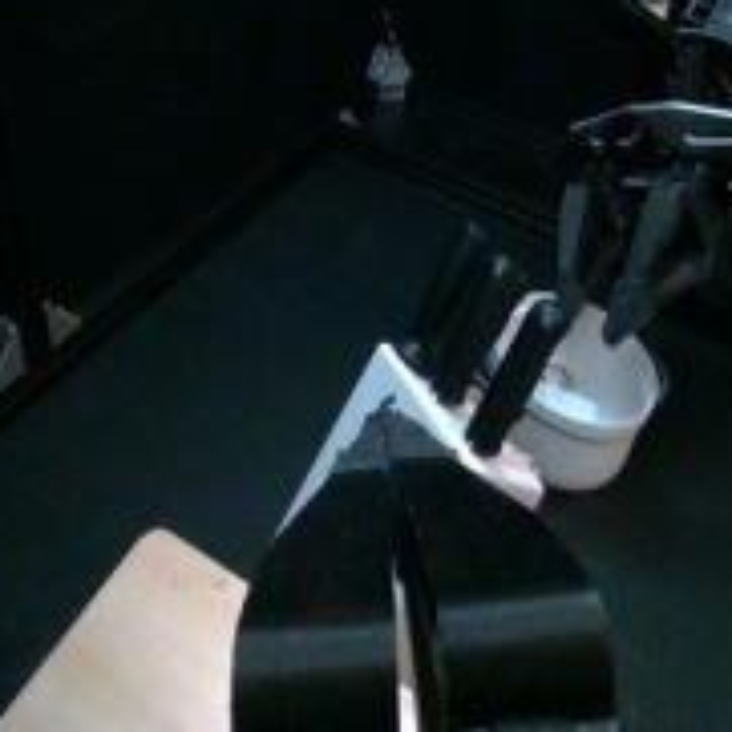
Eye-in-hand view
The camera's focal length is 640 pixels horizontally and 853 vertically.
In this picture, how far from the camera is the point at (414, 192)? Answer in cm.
~69.6cm

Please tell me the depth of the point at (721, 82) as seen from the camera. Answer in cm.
~41.0cm

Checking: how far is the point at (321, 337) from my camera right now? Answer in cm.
~52.2cm

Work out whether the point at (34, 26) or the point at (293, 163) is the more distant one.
the point at (293, 163)

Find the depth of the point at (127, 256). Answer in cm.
~52.8cm

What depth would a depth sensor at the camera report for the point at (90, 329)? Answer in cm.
~47.8cm

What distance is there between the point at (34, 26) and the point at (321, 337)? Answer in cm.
~25.8cm

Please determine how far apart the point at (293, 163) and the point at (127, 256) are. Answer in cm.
~21.8cm

